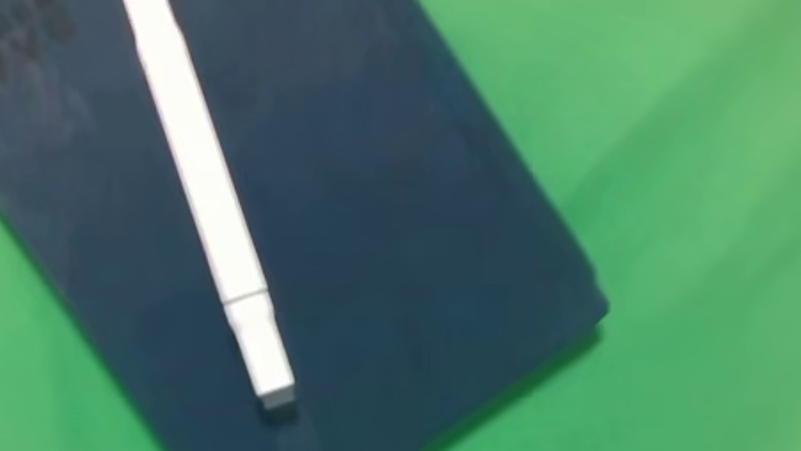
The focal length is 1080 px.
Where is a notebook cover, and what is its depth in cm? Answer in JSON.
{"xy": [430, 279], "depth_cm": 37.6}
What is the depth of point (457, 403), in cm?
37.8
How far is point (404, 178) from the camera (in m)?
0.374
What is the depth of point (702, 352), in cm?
39.8
